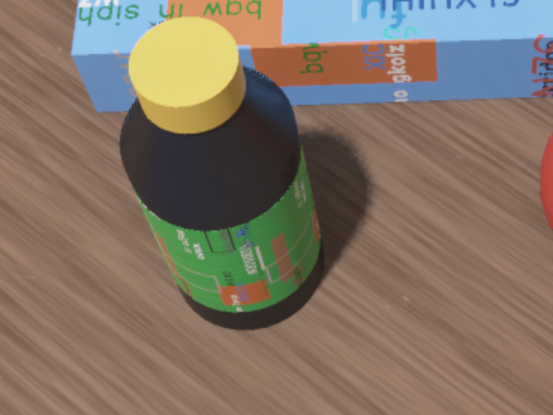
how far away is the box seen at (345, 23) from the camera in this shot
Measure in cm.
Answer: Approx. 46.0 centimetres.
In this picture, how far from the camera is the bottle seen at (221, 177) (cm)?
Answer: Approx. 37.0 centimetres.
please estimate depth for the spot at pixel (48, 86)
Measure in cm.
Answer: Approx. 51.0 centimetres.
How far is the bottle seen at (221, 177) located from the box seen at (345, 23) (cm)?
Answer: Approx. 11.3 centimetres.
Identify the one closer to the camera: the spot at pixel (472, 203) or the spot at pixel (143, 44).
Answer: The spot at pixel (143, 44).
